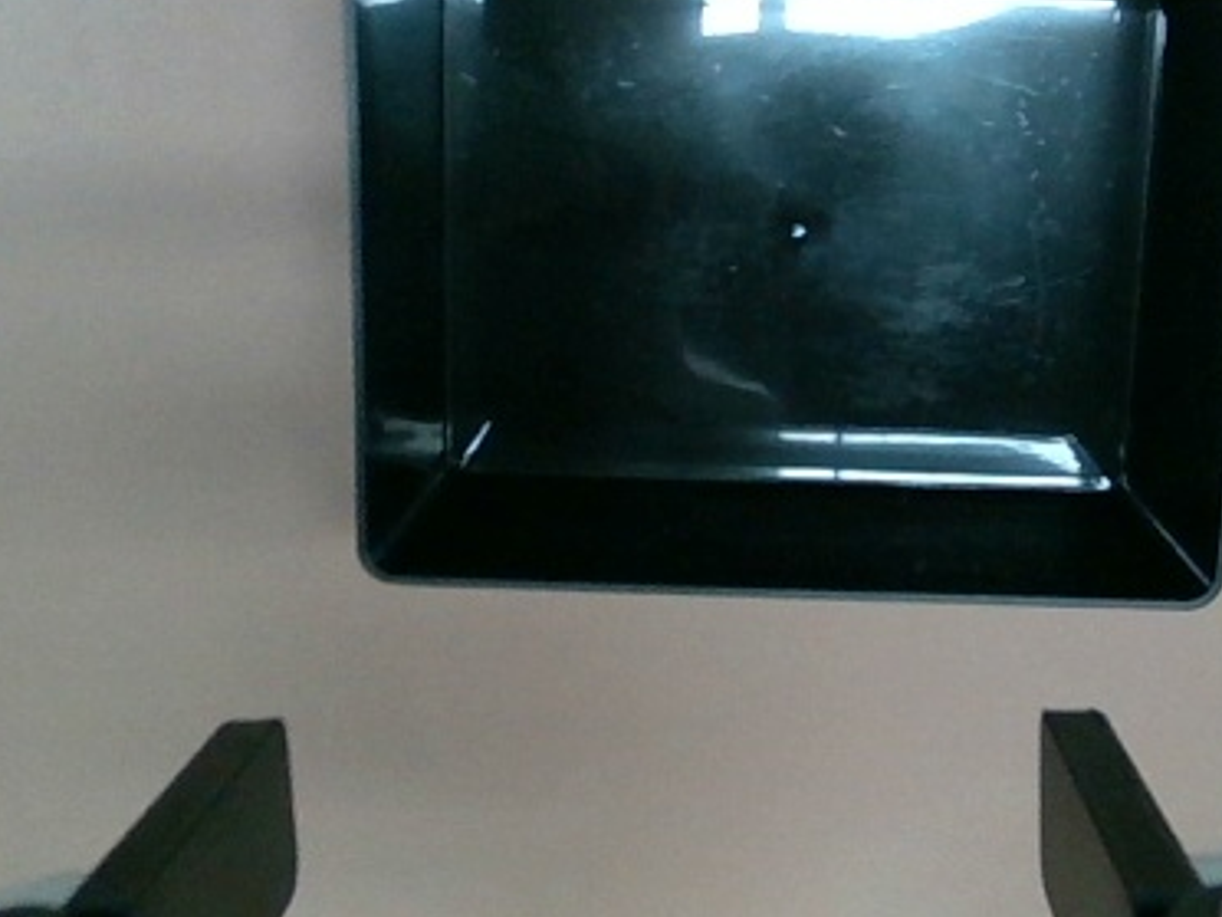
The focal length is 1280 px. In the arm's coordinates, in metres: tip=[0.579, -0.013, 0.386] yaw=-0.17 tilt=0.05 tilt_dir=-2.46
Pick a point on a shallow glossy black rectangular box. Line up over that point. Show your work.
Shallow glossy black rectangular box: pixel (1203, 267)
Going straight down, the gripper lands at: (749, 268)
Gap right in the image ~ 0.177 m
Gap up in the image ~ 0.007 m
Image right, in the arm's axes = (cos(yaw), sin(yaw)) = (cos(-0.17), sin(-0.17)) = (0.986, -0.169)
Image up, in the arm's axes = (-sin(yaw), cos(yaw)) = (0.169, 0.986)
Move = gap right * image right + gap up * image up = 0.177 * (0.986, -0.169) + 0.007 * (0.169, 0.986) = (0.176, -0.023) m
Target = tip + move = (0.579, -0.013) + (0.176, -0.023) = (0.755, -0.036) m
Length of the move = sqrt(0.176**2 + (-0.023)**2) = 0.177 m
Lined up to begin with (within 0.02 m)? 0.177 >= 0.02, so no
